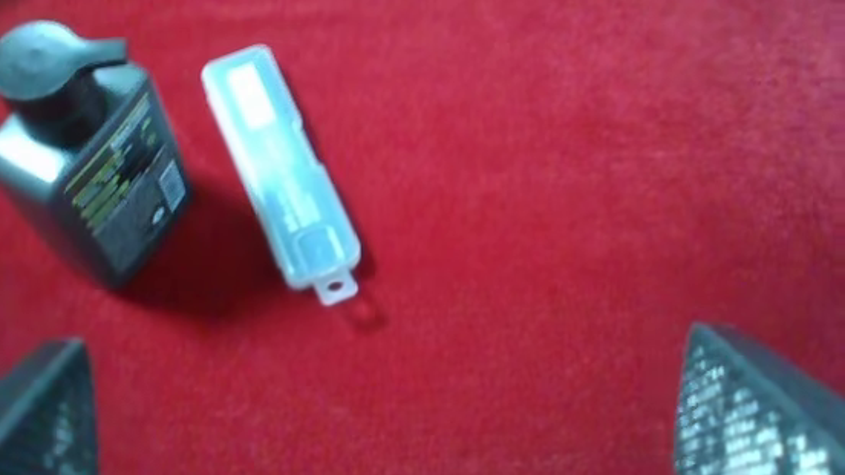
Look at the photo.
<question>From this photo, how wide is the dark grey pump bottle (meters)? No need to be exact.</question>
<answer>0.07 meters</answer>
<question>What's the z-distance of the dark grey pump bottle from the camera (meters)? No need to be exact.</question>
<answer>0.35 meters</answer>
